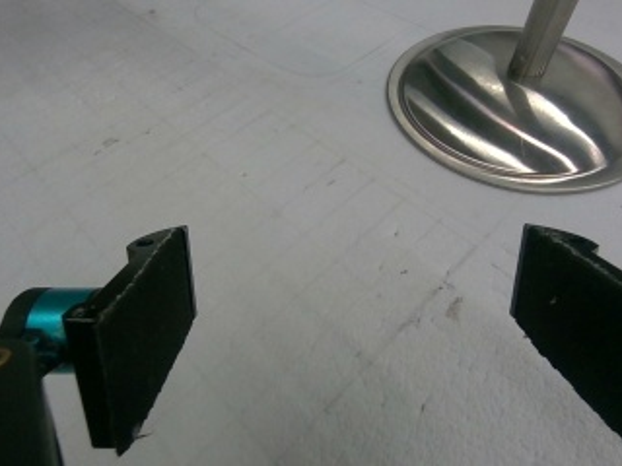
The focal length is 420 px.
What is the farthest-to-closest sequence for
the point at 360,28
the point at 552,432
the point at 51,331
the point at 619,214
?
the point at 360,28, the point at 619,214, the point at 552,432, the point at 51,331

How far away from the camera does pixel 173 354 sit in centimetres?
9.2

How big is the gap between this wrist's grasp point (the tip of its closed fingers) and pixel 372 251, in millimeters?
75

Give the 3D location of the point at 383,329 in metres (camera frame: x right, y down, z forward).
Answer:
(0.028, 0.037, 0.164)

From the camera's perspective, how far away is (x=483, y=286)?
17.3 cm

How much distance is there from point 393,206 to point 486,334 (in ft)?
0.229

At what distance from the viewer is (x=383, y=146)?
0.223m

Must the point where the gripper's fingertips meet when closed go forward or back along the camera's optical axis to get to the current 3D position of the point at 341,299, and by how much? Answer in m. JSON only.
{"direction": "forward", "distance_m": 0.059}

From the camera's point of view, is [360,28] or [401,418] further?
[360,28]

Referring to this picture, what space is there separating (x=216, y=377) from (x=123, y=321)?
0.298 feet

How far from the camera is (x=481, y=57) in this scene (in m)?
0.257

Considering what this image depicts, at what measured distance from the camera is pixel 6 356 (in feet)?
0.201

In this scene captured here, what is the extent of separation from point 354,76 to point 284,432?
0.205 meters

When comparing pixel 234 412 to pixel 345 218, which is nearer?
pixel 234 412

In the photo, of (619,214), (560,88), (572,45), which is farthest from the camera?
(572,45)

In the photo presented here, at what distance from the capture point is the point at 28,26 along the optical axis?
0.313 metres

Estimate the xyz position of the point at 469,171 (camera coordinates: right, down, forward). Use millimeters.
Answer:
(78, -30, 208)

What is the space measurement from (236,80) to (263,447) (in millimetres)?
209

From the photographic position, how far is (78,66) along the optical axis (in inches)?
10.98

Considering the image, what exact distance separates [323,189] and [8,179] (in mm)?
166

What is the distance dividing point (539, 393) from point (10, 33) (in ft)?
1.304

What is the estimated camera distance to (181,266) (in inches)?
3.92

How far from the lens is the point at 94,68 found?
277 mm

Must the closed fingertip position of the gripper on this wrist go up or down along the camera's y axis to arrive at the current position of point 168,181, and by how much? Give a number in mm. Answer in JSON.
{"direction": "up", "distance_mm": 33}

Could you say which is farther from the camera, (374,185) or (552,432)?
(374,185)

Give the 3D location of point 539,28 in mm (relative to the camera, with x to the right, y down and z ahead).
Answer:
(113, -102, 209)

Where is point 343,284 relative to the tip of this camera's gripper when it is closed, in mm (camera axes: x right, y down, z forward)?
(5, 15, 63)
